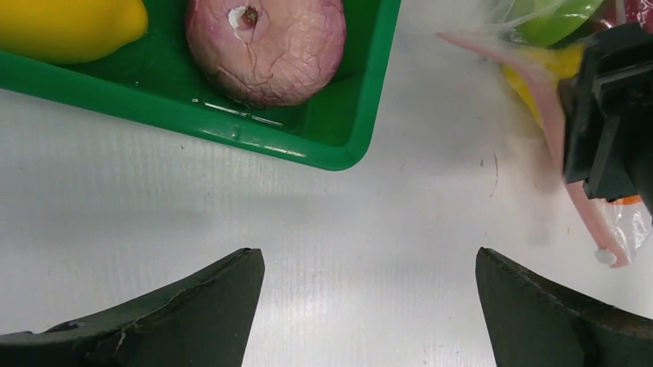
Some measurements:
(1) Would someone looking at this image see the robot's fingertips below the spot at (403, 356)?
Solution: No.
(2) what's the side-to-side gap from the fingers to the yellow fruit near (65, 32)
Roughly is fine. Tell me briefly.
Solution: Close to 4 inches to the left.
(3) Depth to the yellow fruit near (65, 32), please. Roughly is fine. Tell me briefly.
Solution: 5 inches, roughly.
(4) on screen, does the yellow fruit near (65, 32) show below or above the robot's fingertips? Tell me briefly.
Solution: In the camera image, the yellow fruit near (65, 32) is above the robot's fingertips.
